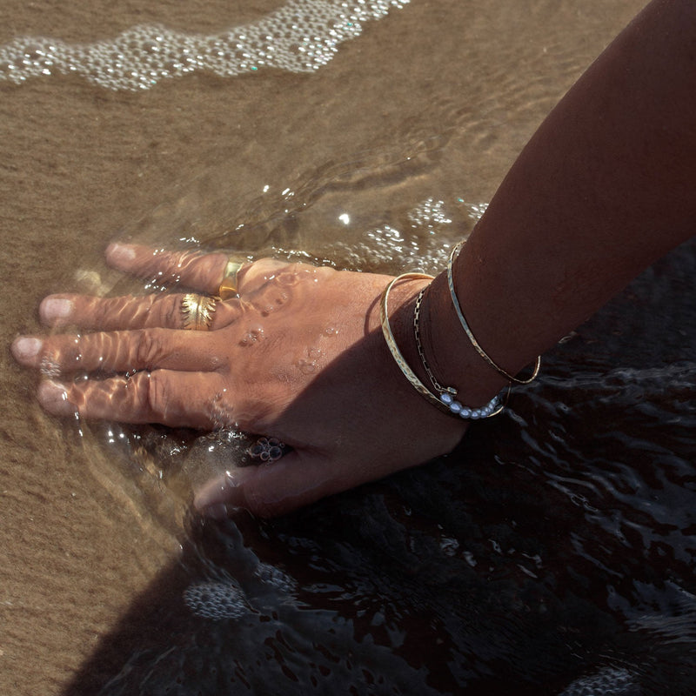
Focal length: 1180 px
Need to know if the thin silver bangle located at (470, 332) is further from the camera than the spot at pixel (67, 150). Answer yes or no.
no

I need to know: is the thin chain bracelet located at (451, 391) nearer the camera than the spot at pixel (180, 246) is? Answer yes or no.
yes

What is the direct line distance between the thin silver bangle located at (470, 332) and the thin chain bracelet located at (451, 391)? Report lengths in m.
around 0.033 m

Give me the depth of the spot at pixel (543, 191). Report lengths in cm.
around 42.5 cm

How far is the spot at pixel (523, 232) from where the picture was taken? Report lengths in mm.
around 435 mm

